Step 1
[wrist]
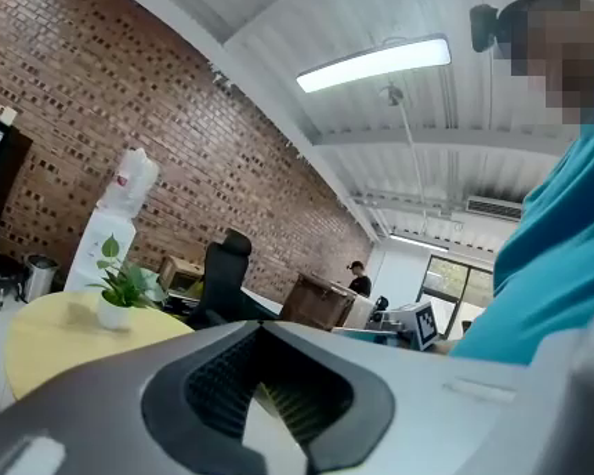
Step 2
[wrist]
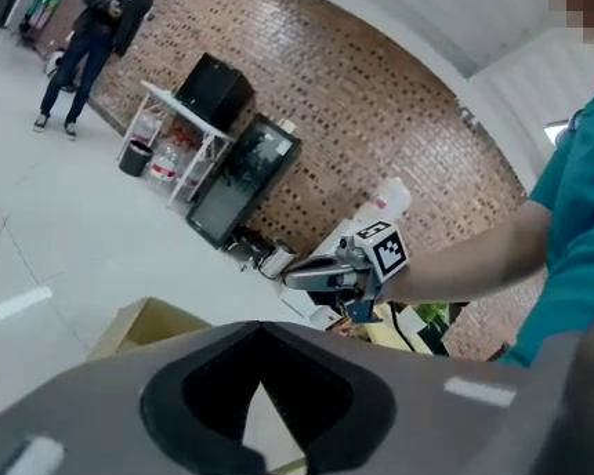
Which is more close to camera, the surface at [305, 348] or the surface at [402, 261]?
The surface at [305, 348].
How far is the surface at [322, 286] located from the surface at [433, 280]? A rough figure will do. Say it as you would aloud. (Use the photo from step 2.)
Nineteen centimetres.
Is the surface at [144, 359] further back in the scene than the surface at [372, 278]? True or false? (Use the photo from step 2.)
False.
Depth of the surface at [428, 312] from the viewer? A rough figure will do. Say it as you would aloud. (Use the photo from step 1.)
Thirty-two centimetres.
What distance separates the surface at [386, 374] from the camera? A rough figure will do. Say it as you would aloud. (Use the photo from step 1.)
Six centimetres.
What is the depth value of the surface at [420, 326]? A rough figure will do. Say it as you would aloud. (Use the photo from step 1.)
Thirty centimetres.
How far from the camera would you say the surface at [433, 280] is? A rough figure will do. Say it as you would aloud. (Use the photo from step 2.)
Thirty-three centimetres.
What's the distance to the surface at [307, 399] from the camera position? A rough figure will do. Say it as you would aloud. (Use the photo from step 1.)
Eight centimetres.
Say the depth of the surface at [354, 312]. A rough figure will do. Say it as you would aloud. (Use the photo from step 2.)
Thirty-two centimetres.
